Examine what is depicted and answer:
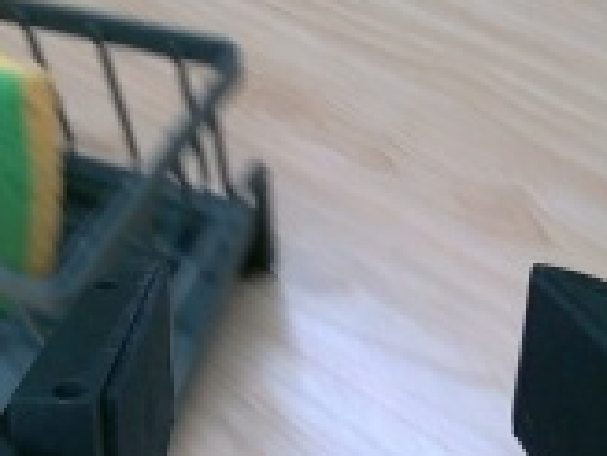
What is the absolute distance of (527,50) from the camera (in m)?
0.376

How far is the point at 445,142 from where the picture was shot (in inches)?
13.39

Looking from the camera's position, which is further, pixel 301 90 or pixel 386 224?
pixel 301 90

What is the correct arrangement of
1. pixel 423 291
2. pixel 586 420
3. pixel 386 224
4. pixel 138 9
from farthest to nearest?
pixel 138 9
pixel 386 224
pixel 423 291
pixel 586 420

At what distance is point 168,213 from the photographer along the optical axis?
0.269 m

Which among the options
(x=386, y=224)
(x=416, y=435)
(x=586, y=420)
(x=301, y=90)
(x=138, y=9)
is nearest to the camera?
(x=586, y=420)

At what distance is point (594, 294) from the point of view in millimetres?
97

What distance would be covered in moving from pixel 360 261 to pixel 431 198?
0.042 meters

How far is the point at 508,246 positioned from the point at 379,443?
9.4cm

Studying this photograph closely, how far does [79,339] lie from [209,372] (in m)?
0.193

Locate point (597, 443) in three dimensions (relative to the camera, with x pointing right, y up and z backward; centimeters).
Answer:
(3.2, -2.3, -8.6)

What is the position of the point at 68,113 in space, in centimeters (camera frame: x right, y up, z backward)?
(-10.6, 5.1, -36.6)

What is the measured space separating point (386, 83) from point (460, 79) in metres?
0.033

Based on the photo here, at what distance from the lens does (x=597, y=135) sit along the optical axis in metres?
0.339

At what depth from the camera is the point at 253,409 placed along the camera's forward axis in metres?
0.264

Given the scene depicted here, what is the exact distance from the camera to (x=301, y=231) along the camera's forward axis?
1.024 ft

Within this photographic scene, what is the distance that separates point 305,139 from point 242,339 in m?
0.102

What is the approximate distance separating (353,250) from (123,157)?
110 millimetres

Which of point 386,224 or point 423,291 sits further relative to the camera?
point 386,224

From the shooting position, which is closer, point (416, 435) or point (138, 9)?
point (416, 435)

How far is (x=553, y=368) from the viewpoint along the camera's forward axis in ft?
0.318

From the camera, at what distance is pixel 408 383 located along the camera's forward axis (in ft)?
0.876

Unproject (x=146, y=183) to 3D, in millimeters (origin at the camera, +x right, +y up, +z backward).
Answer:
(-41, 11, -209)
